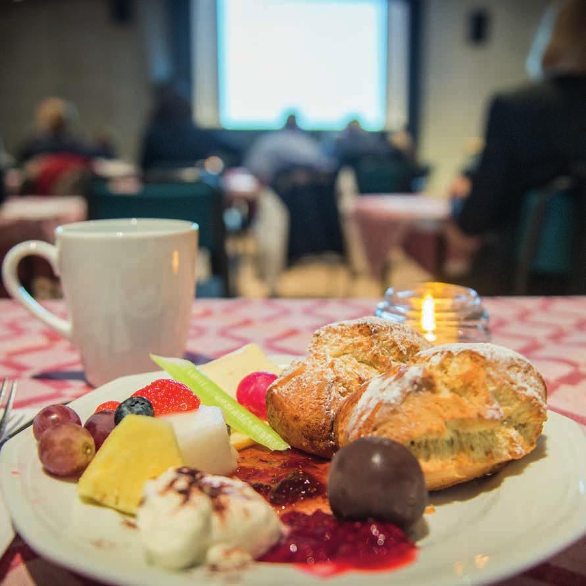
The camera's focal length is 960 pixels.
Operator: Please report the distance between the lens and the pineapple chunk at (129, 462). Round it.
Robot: about 35 centimetres
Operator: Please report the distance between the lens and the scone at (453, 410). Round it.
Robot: about 36 centimetres
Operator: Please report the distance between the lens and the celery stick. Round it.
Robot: about 41 centimetres
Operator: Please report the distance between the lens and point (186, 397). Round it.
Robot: about 40 centimetres
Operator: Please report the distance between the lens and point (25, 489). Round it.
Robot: about 34 centimetres
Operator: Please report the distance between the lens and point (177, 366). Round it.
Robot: about 42 centimetres
